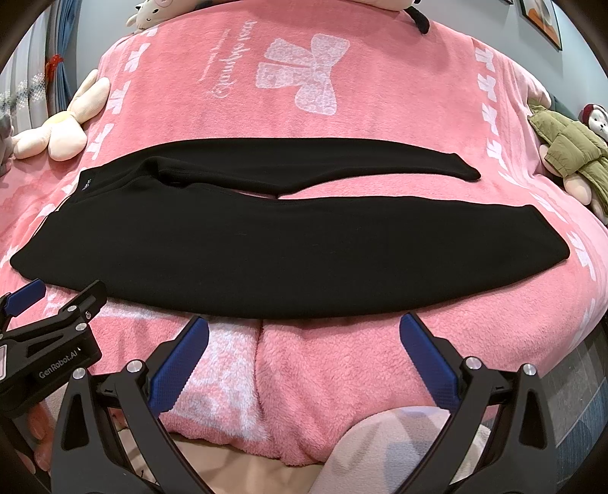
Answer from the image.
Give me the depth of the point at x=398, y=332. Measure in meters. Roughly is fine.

Approx. 0.15 m.

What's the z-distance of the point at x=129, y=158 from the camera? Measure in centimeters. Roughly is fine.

Approx. 39 cm.

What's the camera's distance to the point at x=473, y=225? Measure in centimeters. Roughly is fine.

Approx. 21 cm.

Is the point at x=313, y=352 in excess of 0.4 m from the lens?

No.

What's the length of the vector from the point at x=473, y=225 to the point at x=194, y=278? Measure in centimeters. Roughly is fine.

Approx. 28 cm.

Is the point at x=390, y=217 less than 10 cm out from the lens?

No.

